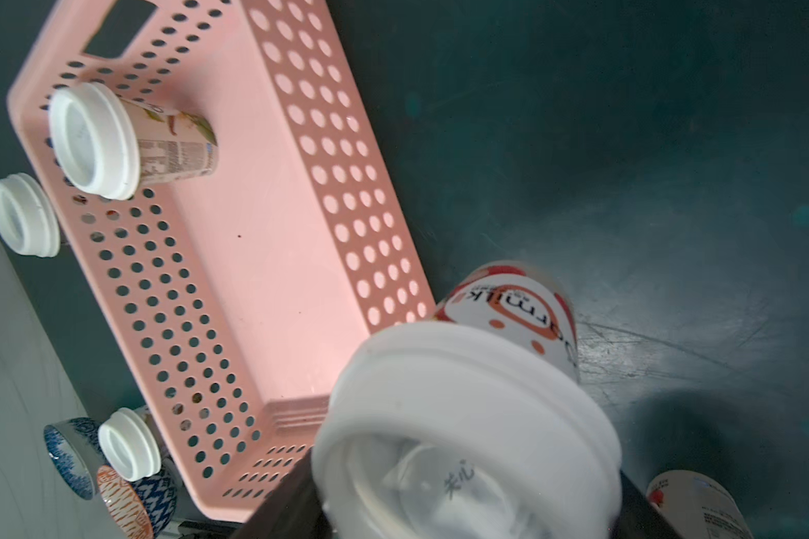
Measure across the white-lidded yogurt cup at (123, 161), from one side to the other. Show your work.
True size ≈ 6.7 cm
Edge pixels: (112, 198), (143, 102)
Apparent size = √((143 - 112)² + (198 - 102)²) = 101 px
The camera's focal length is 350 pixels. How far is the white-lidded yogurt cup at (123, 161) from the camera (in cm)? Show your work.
Depth = focal length × true size / apparent size = 350 × 6.7 / 101 = 23.2 cm
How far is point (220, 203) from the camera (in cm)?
31.2
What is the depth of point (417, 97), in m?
0.216
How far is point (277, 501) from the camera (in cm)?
7.5
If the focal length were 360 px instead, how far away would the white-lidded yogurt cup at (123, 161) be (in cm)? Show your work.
Depth = focal length × true size / apparent size = 360 × 6.7 / 101 = 23.9 cm
